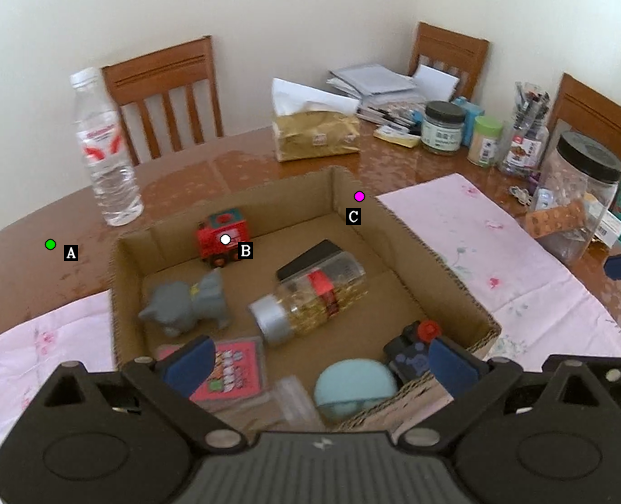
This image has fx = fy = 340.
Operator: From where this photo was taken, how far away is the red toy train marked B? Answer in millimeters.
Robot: Roughly 316mm.
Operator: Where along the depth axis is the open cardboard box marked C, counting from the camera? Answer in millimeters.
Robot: About 334mm.
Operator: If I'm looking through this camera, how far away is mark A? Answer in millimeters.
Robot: 403mm or so.
